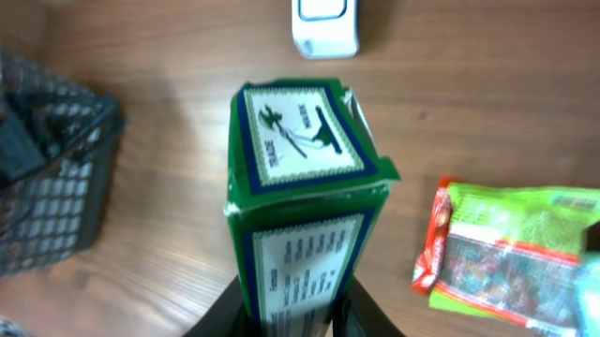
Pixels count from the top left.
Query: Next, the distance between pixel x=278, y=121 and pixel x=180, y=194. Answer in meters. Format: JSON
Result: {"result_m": 0.545}
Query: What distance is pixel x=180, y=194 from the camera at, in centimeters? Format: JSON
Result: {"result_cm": 55.7}
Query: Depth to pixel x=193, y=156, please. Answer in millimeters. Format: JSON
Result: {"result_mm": 556}
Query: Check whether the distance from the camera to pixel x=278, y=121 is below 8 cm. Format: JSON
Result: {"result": true}
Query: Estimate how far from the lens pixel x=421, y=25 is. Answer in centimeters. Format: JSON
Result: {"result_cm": 43.1}
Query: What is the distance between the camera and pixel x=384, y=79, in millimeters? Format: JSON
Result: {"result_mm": 443}
